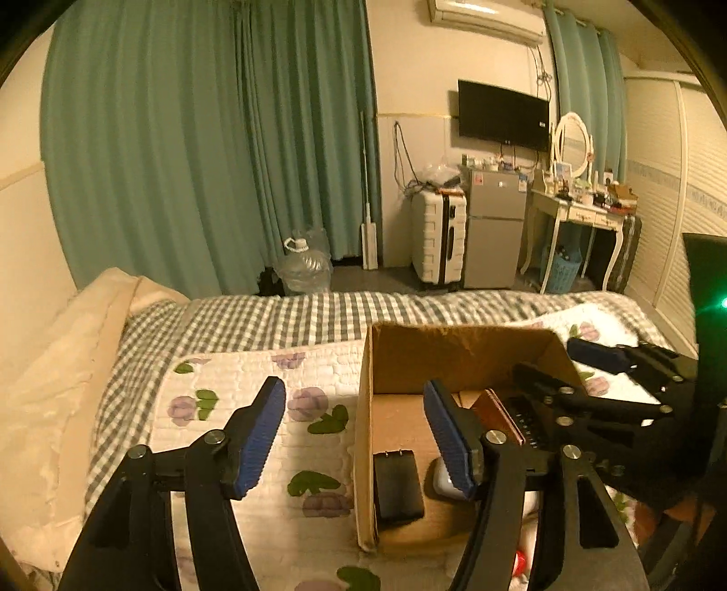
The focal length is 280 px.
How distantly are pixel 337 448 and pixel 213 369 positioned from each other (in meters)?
0.19

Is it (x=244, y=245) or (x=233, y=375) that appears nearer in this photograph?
(x=233, y=375)

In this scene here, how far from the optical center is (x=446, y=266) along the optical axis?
165.5cm

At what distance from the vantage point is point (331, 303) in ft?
1.49

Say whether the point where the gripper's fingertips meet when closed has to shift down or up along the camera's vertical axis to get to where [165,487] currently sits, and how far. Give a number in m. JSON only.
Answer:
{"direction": "down", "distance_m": 0.019}

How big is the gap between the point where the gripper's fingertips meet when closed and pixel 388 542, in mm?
172

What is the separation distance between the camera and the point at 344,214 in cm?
199.4

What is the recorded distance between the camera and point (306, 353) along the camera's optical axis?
14.12 inches

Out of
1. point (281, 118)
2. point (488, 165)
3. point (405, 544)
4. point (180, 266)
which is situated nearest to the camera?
point (405, 544)

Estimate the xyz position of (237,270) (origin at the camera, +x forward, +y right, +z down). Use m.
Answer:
(1.634, -0.715, -0.253)

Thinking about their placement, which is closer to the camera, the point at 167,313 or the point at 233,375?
the point at 233,375

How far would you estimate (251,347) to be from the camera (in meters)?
0.38

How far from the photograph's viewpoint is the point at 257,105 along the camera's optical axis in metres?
1.50

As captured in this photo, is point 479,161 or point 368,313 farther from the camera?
point 479,161

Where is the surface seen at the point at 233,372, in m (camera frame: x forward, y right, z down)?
(0.334, -0.154, 0.079)

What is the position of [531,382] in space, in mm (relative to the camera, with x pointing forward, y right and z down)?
(141, 109, 43)

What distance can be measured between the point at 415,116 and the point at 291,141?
0.89 meters

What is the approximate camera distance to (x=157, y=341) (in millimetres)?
395

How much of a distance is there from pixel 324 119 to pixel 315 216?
2.404 ft

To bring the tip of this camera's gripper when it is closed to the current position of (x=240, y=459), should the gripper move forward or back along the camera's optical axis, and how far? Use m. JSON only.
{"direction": "back", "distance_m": 0.063}

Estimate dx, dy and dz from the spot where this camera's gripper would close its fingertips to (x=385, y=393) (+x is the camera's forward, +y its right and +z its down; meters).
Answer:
(0.175, 0.038, 0.058)

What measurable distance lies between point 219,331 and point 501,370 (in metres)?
0.40

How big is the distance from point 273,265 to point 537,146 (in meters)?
1.98

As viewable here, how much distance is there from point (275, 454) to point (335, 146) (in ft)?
6.44

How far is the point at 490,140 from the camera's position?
1.47 m

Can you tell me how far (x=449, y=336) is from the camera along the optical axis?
25.3cm

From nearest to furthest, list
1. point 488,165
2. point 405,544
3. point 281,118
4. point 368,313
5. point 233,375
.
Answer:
point 405,544 < point 233,375 < point 368,313 < point 488,165 < point 281,118
